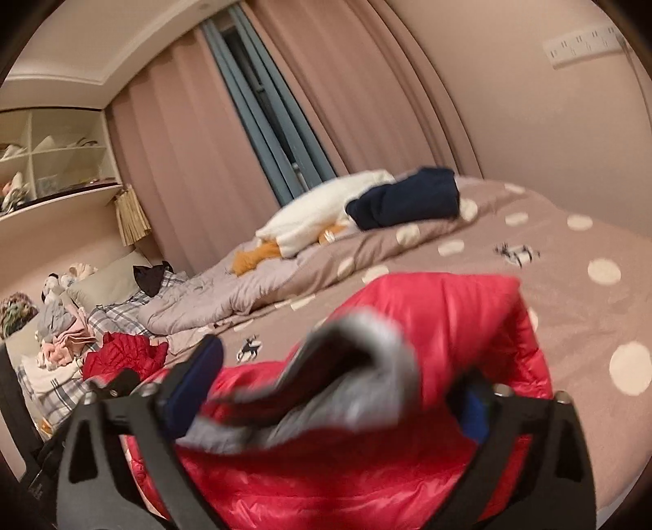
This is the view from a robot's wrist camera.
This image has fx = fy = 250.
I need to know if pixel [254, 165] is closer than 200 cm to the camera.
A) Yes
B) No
A
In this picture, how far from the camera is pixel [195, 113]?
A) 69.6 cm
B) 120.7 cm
B
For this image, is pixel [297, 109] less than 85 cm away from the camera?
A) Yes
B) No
B
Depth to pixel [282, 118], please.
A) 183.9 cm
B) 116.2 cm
B
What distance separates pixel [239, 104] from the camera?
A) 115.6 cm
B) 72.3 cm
A
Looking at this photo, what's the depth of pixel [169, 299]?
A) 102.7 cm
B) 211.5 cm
A
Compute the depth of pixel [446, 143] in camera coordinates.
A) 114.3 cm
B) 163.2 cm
A
